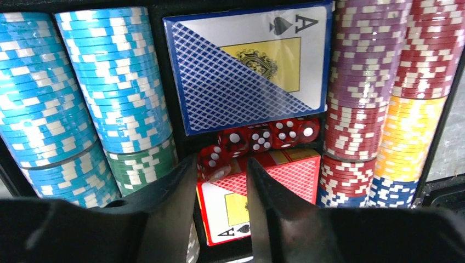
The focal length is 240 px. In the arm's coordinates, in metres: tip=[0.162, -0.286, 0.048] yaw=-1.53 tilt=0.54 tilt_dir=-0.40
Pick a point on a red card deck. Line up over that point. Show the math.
Red card deck: pixel (285, 175)
Going straight down, the gripper lands at: (219, 155)
Gap right in the image ~ 0.047 m
Gap up in the image ~ -0.021 m
Image right, in the arm's axes = (cos(yaw), sin(yaw)) = (cos(-1.53), sin(-1.53)) = (0.041, -0.999)
Image up, in the arm's axes = (-sin(yaw), cos(yaw)) = (0.999, 0.041)
Move = gap right * image right + gap up * image up = 0.047 * (0.041, -0.999) + (-0.021) * (0.999, 0.041) = (-0.019, -0.048) m
Goal = tip + move = (0.162, -0.286) + (-0.019, -0.048) = (0.143, -0.334) m
Distance to move = sqrt((-0.019)**2 + (-0.048)**2) = 0.052 m
Lined up to begin with (within 0.02 m)? 0.052 >= 0.02, so no
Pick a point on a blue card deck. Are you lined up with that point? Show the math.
Blue card deck: pixel (242, 66)
Going straight down, the gripper lands at: (219, 155)
Gap right in the image ~ 0.012 m
Gap up in the image ~ 0.057 m
Image right, in the arm's axes = (cos(yaw), sin(yaw)) = (cos(-1.53), sin(-1.53)) = (0.041, -0.999)
Image up, in the arm's axes = (-sin(yaw), cos(yaw)) = (0.999, 0.041)
Move = gap right * image right + gap up * image up = 0.012 * (0.041, -0.999) + 0.057 * (0.999, 0.041) = (0.057, -0.010) m
Goal = tip + move = (0.162, -0.286) + (0.057, -0.010) = (0.219, -0.296) m
Distance to move = sqrt(0.057**2 + (-0.010)**2) = 0.058 m
Lined up (within 0.02 m)? 0.058 >= 0.02, so no
